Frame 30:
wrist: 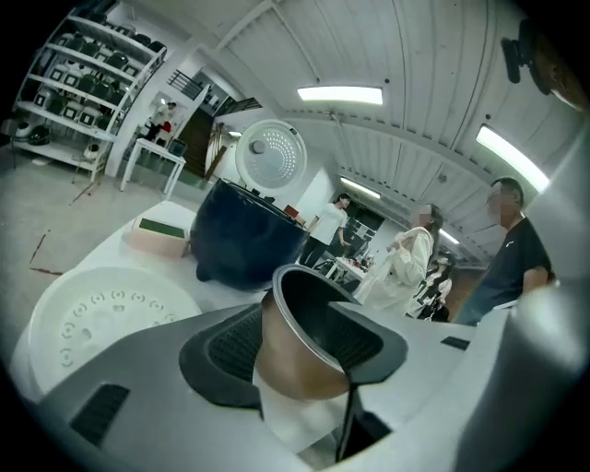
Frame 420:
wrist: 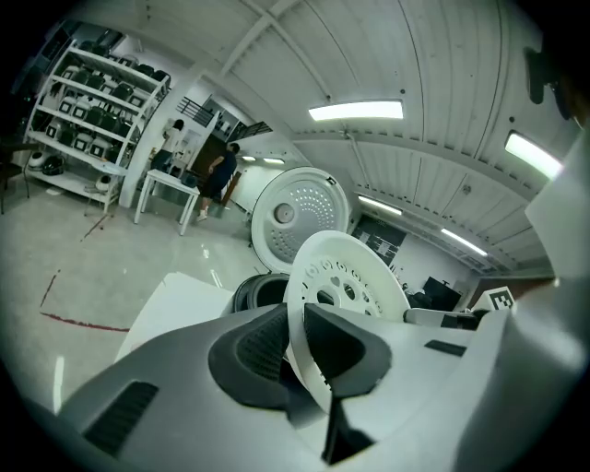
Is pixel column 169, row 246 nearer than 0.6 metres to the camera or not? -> No.
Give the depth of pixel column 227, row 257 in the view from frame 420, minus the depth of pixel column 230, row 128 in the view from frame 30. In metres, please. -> -2.339 metres.
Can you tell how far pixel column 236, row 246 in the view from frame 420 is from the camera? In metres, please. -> Approx. 2.688 metres.
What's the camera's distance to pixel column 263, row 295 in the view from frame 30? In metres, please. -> Approx. 0.349 metres.
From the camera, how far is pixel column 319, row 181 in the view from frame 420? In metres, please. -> Approx. 0.309 metres.
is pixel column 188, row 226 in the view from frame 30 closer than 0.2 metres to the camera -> No.
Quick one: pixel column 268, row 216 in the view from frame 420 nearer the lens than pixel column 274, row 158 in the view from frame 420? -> Yes.
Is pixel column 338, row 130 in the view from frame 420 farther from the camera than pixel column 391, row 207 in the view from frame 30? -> No.
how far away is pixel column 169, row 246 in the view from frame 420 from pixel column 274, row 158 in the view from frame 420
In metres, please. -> Approx. 3.977 metres.
